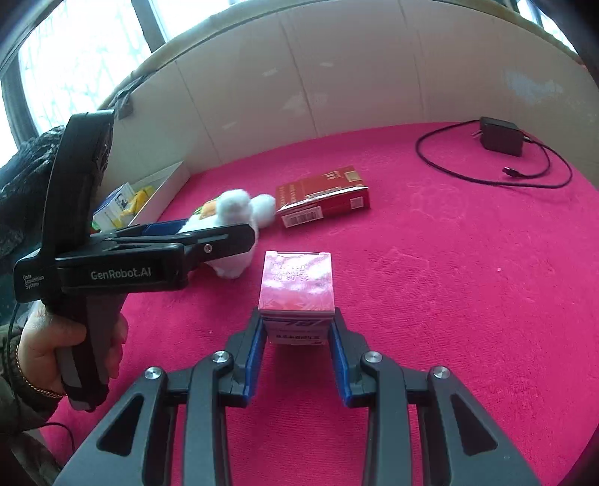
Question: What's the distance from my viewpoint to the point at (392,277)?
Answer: around 14.8 centimeters

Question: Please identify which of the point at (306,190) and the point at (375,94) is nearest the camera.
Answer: the point at (306,190)

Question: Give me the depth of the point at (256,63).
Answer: around 27.8 centimeters

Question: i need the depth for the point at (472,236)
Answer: around 14.4 centimeters

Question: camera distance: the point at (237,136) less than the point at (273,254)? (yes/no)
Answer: no

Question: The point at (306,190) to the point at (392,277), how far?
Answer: around 11.1 centimeters

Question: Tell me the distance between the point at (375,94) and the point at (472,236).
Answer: around 29.2 centimeters

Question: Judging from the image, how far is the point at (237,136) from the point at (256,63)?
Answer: around 14.6 centimeters

